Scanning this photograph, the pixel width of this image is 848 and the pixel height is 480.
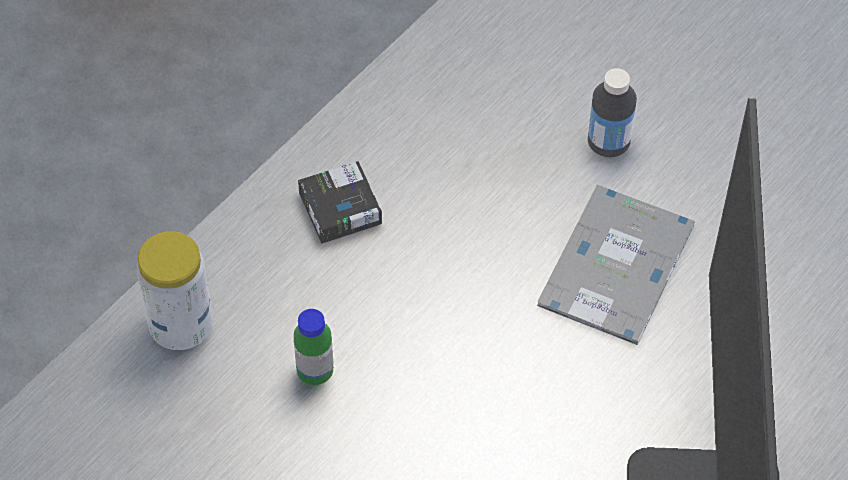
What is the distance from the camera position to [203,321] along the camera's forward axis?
7.623 ft

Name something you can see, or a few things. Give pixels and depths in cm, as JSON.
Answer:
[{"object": "bottle", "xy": [313, 348], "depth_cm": 226.2}]

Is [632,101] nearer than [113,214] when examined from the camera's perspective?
Yes

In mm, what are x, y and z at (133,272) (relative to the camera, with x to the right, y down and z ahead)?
(-474, 53, 3297)

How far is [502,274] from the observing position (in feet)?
7.91

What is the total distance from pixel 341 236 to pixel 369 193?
62mm

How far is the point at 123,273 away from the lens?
329.6cm

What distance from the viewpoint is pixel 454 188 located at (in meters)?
2.48

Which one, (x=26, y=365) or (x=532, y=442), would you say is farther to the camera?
(x=26, y=365)

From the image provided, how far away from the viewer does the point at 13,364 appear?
319.9 centimetres

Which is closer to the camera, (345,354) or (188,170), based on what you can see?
(345,354)

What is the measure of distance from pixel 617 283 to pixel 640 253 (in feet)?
0.17

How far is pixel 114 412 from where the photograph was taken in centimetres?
230.6

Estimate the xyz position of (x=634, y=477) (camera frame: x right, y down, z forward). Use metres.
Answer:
(0.234, 0.264, 2.251)

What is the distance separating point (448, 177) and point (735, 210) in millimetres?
537

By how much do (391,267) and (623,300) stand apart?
279 millimetres

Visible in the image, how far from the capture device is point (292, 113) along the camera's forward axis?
3480 millimetres

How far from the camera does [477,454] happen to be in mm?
2278
